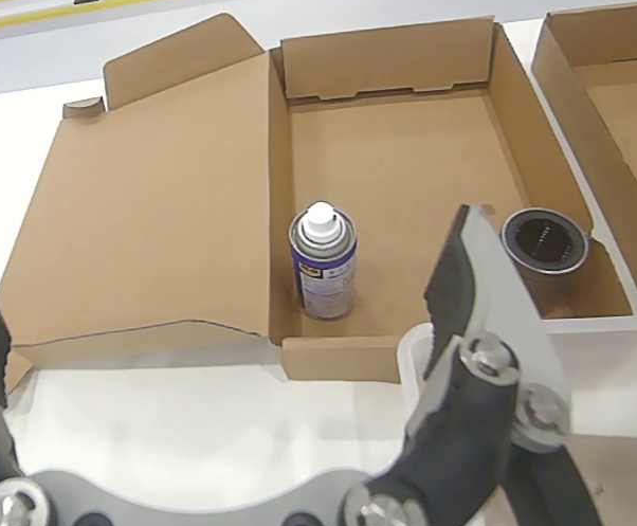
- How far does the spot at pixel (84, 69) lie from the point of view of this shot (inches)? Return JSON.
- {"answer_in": 71.8}
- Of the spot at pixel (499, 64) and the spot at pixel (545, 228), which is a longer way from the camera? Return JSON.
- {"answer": "spot at pixel (499, 64)"}
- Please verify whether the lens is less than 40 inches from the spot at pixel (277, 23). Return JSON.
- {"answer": false}
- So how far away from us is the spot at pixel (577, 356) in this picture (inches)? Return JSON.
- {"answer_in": 13.3}
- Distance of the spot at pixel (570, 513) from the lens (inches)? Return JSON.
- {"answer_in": 3.5}
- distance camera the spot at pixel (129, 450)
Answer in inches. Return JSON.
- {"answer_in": 14.5}
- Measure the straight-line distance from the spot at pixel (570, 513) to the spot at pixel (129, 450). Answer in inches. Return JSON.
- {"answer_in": 13.5}
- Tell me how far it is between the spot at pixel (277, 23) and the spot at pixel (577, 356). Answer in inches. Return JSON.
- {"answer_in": 73.8}
